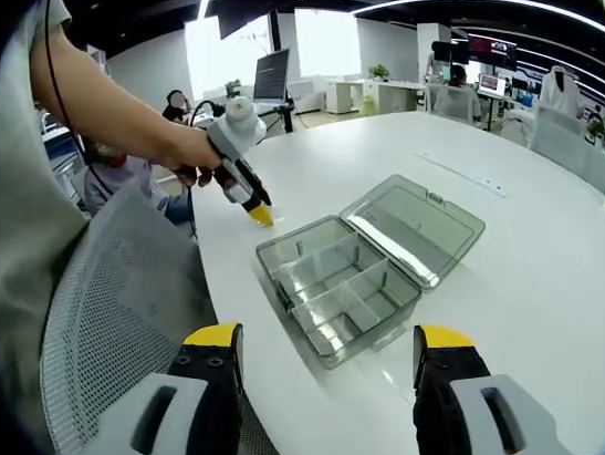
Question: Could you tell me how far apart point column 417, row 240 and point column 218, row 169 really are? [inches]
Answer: 11.0

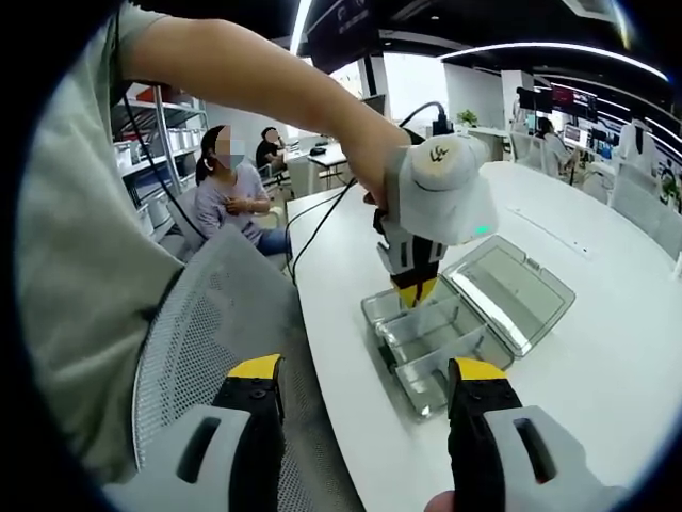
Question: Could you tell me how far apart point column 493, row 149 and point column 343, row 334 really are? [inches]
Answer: 163.3

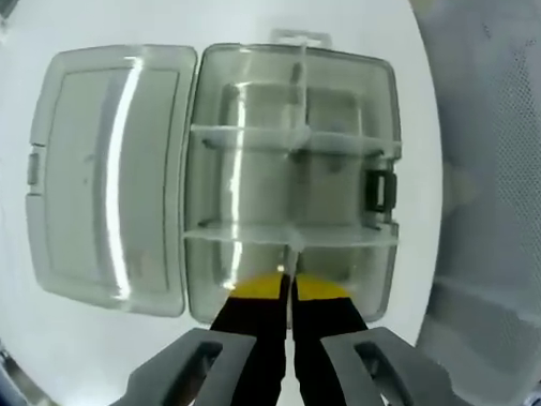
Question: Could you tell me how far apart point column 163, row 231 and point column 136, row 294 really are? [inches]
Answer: 1.8

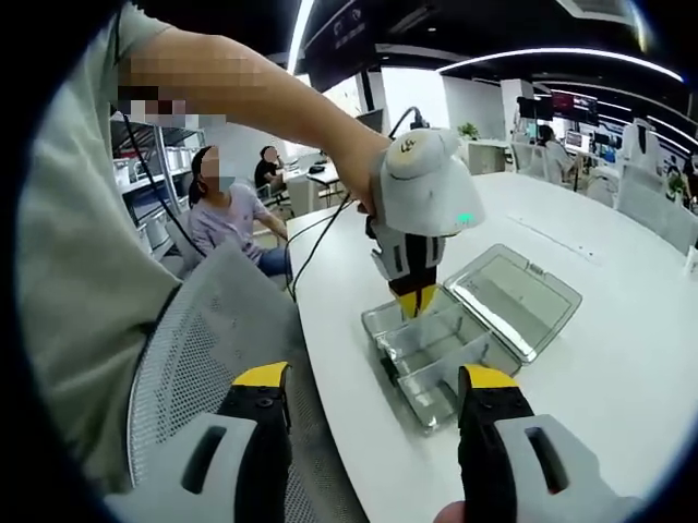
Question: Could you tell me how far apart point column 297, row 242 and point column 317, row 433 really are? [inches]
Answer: 19.8

